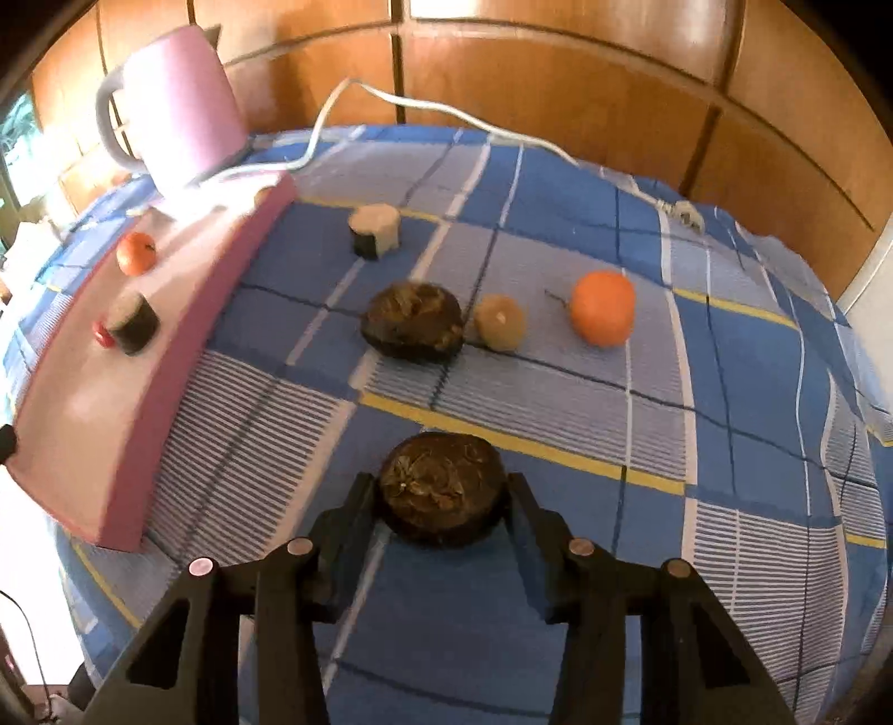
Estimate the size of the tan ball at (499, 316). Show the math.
Actual span ~ 2.8 cm
Endpoints: (499, 294), (499, 352)
Apparent span = 352 - 294 = 58 px
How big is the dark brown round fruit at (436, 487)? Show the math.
Actual span ~ 4.2 cm
Endpoints: (377, 483), (506, 493)
Apparent span = sqrt((506 - 377)**2 + (493 - 483)**2) = 129 px
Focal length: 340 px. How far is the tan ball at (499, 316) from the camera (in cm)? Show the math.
Distance from the camera = focal length * actual span / apparent span = 340 * 2.8 / 58 = 16.4 cm
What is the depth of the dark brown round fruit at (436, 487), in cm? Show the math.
Distance from the camera = focal length * actual span / apparent span = 340 * 4.2 / 129 = 11.1 cm
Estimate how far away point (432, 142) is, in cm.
30.7
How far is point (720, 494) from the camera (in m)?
0.126
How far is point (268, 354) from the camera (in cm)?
16.4
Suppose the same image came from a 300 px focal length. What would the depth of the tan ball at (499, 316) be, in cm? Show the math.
Distance from the camera = focal length * actual span / apparent span = 300 * 2.8 / 58 = 14.5 cm
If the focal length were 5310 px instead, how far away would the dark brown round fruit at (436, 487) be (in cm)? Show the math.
Distance from the camera = focal length * actual span / apparent span = 5310 * 4.2 / 129 = 172.9 cm
